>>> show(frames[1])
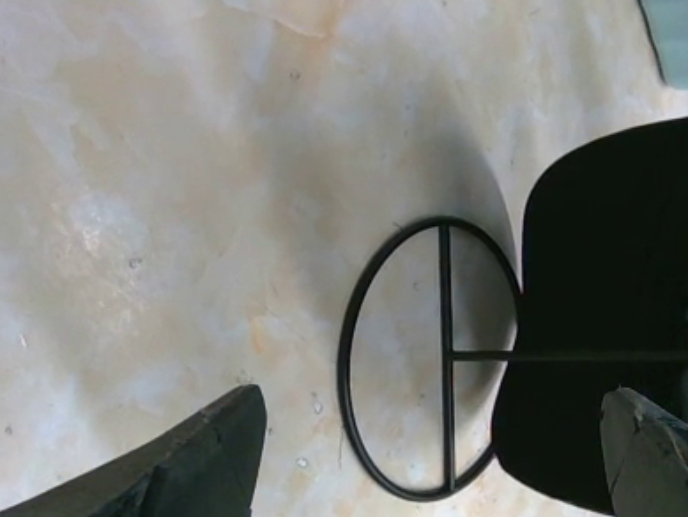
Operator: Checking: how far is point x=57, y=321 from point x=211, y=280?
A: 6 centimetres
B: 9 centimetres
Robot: A
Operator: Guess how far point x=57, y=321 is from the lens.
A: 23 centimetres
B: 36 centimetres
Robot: A
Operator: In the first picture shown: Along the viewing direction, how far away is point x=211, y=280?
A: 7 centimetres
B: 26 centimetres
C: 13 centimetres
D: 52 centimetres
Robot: B
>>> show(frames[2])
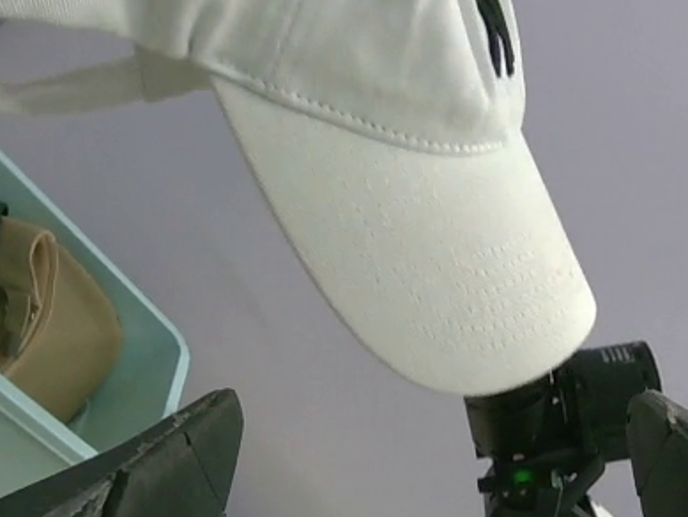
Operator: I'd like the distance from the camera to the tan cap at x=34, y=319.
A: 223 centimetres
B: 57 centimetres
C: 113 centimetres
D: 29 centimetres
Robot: B
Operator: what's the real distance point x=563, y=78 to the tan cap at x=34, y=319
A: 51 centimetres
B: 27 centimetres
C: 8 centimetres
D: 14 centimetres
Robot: A
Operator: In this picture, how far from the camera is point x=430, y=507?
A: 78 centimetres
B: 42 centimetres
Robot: A
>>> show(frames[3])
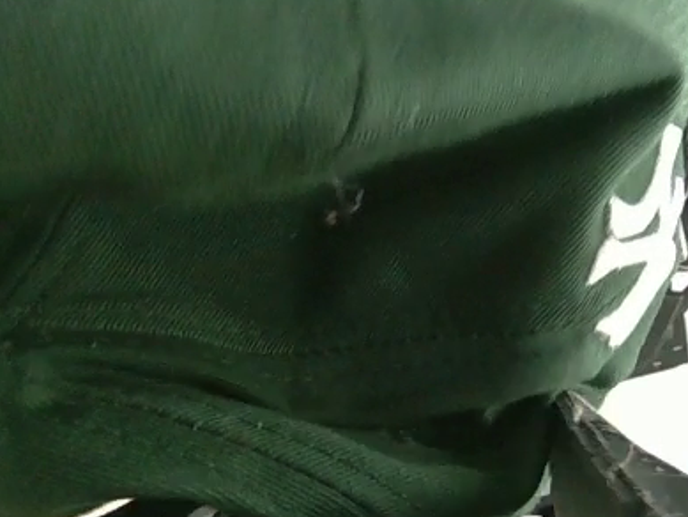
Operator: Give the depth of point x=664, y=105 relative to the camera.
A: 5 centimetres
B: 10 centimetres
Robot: B
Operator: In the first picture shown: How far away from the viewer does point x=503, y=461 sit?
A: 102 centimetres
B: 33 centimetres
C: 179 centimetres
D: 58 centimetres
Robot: B
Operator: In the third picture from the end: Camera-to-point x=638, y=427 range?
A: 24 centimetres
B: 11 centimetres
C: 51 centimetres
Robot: B
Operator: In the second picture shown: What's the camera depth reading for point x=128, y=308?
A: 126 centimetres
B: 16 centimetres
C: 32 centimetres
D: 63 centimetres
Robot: D
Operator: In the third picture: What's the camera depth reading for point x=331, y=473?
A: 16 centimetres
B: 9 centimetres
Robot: B
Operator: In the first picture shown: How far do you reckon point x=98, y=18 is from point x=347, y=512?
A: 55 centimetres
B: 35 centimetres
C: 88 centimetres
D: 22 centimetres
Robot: D
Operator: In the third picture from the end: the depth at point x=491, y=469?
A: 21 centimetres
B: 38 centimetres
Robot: B
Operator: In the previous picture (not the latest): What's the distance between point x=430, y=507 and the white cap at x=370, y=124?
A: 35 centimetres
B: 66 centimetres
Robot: B
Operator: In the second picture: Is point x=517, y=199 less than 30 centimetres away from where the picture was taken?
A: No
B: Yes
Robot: B
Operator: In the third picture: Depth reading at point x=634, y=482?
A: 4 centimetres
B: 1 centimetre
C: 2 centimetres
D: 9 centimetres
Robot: D
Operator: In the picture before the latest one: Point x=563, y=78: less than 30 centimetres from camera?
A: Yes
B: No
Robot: B
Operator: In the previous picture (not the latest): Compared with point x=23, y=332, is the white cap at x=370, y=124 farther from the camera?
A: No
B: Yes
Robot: A
